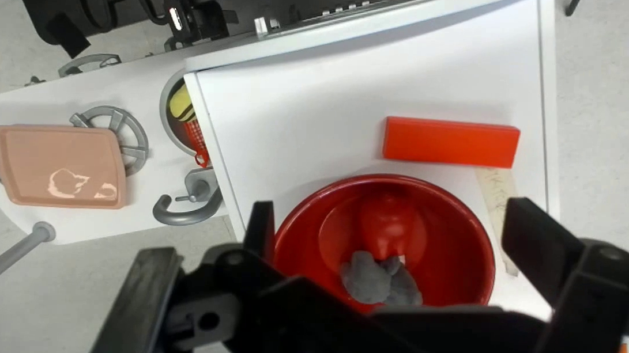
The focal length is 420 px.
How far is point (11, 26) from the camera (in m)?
1.11
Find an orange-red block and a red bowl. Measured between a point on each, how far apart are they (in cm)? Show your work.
Orange-red block: pixel (421, 140), depth ≈ 29.9 cm
Red bowl: pixel (449, 266), depth ≈ 32.7 cm
Difference in the image plane ≈ 10.0 cm
Depth difference = 32.7 − 29.9 = 2.8 cm
Straight-line distance = √(difference in the image plane² + depth difference²) = √(10.0² + 2.8²) = 10.4 cm
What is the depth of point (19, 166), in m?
0.73
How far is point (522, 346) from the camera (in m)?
0.09
